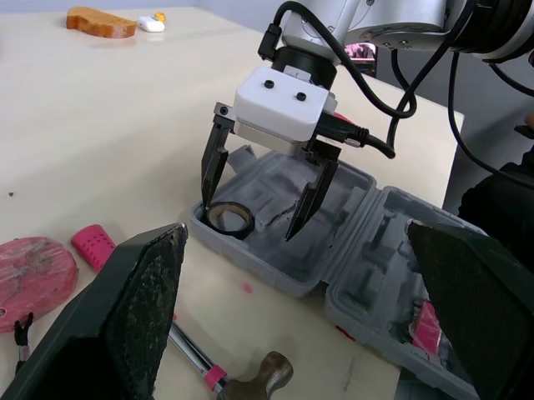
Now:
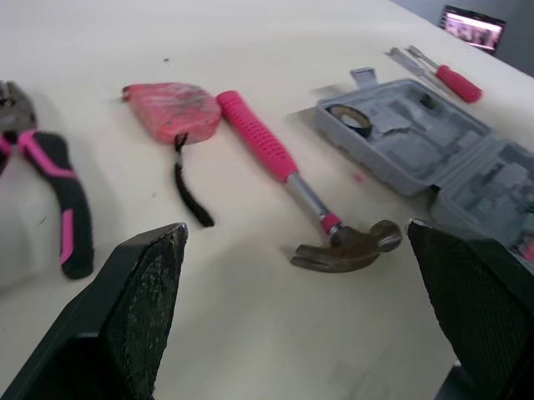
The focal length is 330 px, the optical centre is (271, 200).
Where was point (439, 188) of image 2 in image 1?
[326, 284]
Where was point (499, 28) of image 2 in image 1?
[374, 47]
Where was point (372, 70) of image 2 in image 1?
[248, 147]
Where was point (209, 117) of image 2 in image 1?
[58, 283]
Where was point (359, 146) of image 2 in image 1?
[240, 256]
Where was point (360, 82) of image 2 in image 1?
[237, 166]
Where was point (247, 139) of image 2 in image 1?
hidden
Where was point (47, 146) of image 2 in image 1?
out of view
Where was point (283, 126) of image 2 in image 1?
hidden
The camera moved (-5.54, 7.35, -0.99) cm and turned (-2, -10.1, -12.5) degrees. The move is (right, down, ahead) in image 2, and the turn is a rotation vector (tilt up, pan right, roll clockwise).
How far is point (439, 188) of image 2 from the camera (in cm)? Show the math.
In image 1: (326, 284)
Lens distortion: small
Without the rotation = (326, 284) rotated by (2, 10.1, 12.5) degrees = (368, 292)
Disparity in y = 292 − 188 = 104 px
Pixels from centre = 292 − 200 = 92 px
Depth = (focal length × move down − pixels from centre × move ahead) ÷ disparity = (330 × 7.35 − 92 × (-0.99)) ÷ 104 = (2425.5 − (-91.08)) ÷ 104 = 2516.58 ÷ 104 = 24.2 cm
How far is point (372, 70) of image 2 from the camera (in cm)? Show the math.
In image 1: (248, 147)
Lens distortion: small
Without the rotation = (248, 147) rotated by (2, 10.1, 12.5) degrees = (319, 137)
Disparity in y = 137 − 70 = 67 px
Pixels from centre = 137 − 200 = -63 px
Depth = (focal length × move down − pixels from centre × move ahead) ÷ disparity = (330 × 7.35 − (-63) × (-0.99)) ÷ 67 = (2425.5 − 62.37) ÷ 67 = 2363.13 ÷ 67 = 35.3 cm
